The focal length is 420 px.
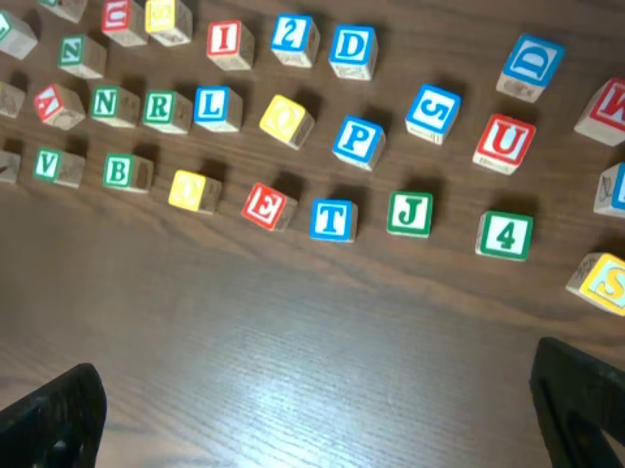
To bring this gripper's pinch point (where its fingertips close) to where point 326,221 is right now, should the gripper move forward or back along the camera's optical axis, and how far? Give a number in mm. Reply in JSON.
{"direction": "forward", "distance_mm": 225}

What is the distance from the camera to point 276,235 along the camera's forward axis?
1.187 feet

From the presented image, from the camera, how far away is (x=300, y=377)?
0.35m

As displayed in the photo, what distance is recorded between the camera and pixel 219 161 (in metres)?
0.38

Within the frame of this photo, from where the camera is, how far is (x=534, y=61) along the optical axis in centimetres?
28.6

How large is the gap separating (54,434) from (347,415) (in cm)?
29.3

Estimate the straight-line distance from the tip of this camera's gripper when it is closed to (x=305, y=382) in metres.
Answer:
0.27

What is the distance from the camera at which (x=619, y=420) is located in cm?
7.0

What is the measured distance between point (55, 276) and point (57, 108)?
0.17 m

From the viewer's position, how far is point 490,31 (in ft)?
1.06

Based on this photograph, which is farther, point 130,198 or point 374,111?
point 130,198

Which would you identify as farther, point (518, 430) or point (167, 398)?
point (167, 398)

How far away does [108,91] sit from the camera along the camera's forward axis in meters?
0.38

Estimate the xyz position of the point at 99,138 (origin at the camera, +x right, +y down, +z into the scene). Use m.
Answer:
(-0.214, -0.096, 0.417)

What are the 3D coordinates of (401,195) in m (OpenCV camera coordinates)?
(0.064, -0.028, 0.306)

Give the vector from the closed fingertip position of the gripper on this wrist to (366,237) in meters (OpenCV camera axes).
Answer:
(0.045, -0.032, 0.246)

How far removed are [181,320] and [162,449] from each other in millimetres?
120

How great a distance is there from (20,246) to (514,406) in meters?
0.49

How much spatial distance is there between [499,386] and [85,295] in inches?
14.94

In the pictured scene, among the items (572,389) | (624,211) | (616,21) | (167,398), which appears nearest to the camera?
(572,389)

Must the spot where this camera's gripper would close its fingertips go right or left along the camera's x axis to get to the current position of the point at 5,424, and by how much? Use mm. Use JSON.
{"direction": "left", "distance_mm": 47}

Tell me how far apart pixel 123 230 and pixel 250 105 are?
172mm

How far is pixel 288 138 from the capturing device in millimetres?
331

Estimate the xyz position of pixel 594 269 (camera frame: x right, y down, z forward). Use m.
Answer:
(0.179, 0.023, 0.271)

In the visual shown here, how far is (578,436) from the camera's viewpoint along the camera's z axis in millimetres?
83

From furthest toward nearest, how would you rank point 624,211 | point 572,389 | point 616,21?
point 616,21
point 624,211
point 572,389

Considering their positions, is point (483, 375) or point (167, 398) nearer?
point (483, 375)
